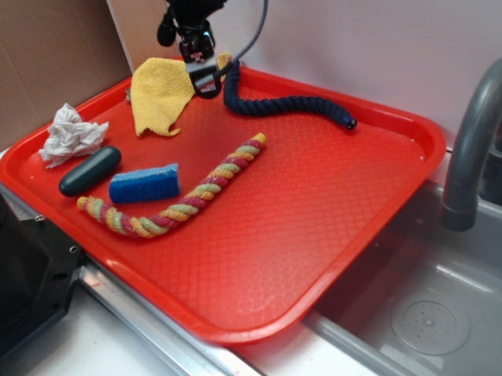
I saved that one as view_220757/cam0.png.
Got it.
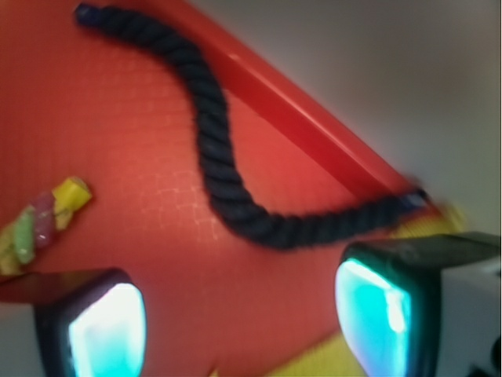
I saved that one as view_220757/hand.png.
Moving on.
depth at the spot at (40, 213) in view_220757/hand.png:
0.100 metres.
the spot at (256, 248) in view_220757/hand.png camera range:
0.126 metres.
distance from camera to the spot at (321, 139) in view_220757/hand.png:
0.127 metres.
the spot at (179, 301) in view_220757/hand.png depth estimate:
0.116 metres.
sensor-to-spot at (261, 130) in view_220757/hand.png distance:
0.133 metres.
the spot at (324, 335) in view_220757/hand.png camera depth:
0.125 metres.
